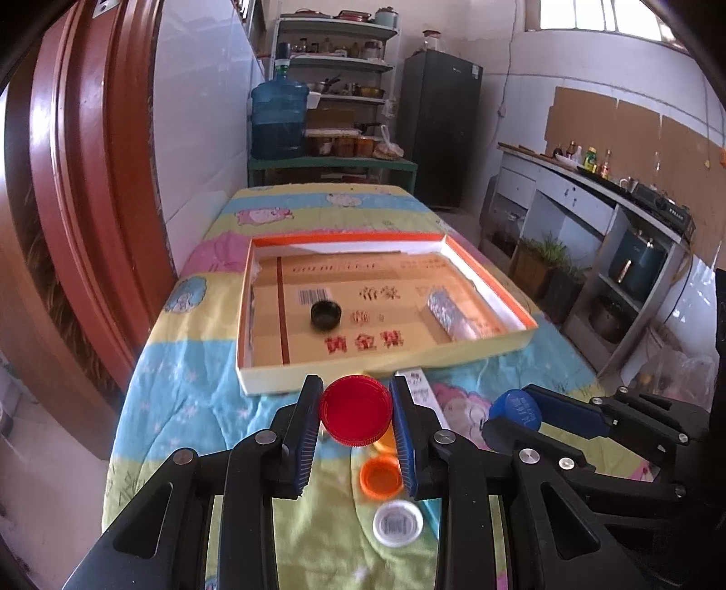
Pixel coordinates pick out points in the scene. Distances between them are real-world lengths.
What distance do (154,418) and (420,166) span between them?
244.0 centimetres

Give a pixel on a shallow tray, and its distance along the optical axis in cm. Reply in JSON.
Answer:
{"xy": [381, 368], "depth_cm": 22.3}

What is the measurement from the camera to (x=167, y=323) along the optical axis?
257 mm

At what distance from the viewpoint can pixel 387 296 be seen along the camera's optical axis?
322 millimetres

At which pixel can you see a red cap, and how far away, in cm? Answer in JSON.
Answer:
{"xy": [356, 412], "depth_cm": 11.3}

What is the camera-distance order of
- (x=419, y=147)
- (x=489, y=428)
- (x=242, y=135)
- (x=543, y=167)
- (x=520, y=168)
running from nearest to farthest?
1. (x=489, y=428)
2. (x=242, y=135)
3. (x=543, y=167)
4. (x=520, y=168)
5. (x=419, y=147)

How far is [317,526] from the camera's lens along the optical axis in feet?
0.447

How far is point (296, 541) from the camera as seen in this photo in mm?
126

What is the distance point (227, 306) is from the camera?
291 millimetres

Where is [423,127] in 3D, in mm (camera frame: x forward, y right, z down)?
(1891, 533, -1501)

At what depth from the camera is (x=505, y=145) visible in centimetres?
124.6

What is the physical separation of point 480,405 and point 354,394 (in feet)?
0.503

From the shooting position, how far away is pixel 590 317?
3.383 ft

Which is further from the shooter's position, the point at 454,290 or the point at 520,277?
the point at 520,277

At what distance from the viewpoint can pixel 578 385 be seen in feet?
0.781

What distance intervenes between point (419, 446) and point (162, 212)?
1.232 ft

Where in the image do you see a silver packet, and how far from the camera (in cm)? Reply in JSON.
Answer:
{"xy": [448, 315], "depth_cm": 28.3}

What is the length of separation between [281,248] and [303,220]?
0.157 metres

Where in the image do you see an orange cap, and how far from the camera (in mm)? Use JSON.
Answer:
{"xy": [381, 476], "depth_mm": 166}

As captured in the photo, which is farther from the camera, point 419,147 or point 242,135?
point 419,147

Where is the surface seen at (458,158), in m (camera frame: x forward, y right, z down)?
(2.138, 0.905, -1.370)

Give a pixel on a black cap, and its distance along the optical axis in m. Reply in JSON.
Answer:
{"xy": [326, 315], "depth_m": 0.272}

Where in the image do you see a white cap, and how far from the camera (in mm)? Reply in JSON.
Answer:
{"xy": [398, 523], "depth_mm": 140}
